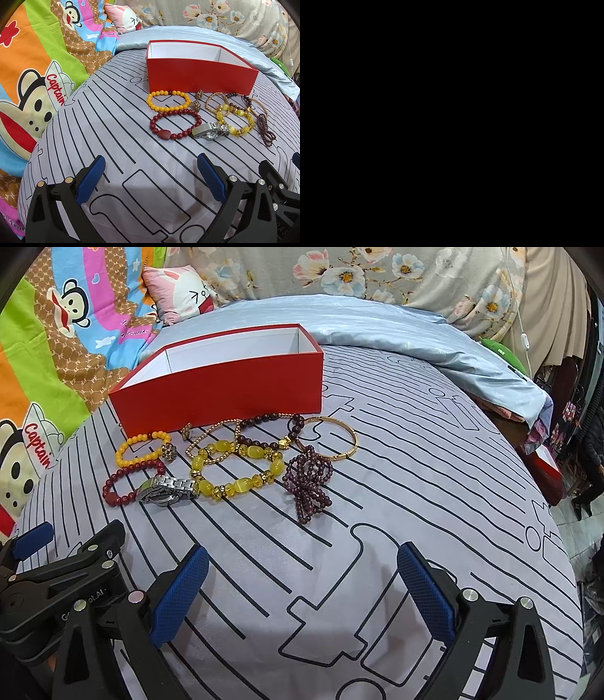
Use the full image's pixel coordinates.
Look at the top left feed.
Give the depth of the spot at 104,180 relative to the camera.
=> Depth: 11.2 cm.
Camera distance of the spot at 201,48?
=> Looks like 27.8 cm.
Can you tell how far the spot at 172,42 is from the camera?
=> I'd say 27.6 cm.
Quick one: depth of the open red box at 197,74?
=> Estimated at 17.0 cm.
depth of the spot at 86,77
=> Depth: 30.9 cm.
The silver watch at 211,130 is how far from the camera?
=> It's roughly 12.9 cm from the lens.
